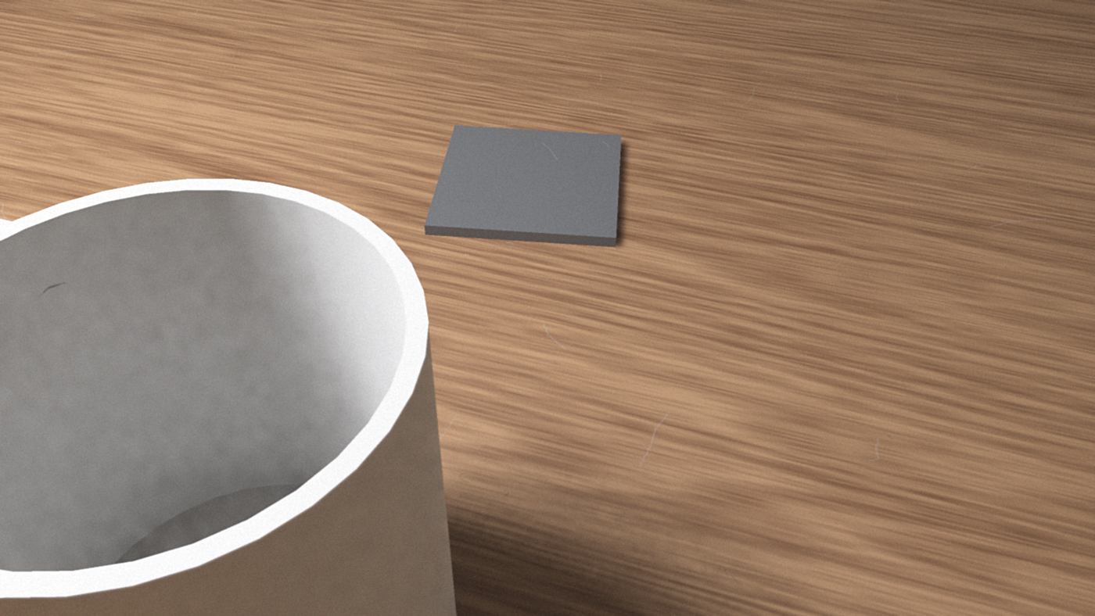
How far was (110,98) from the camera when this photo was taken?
0.340 meters

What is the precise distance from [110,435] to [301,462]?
0.131ft

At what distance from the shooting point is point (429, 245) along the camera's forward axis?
0.916ft

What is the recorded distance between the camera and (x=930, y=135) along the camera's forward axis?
1.083 feet

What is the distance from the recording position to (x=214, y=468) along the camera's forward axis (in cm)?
20.0

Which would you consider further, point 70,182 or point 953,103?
point 953,103

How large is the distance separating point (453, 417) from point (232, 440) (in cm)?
5.4

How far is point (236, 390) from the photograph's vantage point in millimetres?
187

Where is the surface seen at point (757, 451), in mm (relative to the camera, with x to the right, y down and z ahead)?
(50, 34, 223)

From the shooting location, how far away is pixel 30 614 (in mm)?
101

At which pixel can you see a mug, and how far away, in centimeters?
(216,410), 18.9 centimeters

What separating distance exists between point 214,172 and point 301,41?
94 mm

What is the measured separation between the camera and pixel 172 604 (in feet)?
0.344

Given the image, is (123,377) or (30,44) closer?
(123,377)

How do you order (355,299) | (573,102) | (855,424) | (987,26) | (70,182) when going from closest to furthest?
(355,299), (855,424), (70,182), (573,102), (987,26)

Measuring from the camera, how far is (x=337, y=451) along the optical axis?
7.76 inches

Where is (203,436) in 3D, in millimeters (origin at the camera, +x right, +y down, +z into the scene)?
(-71, 27, 193)
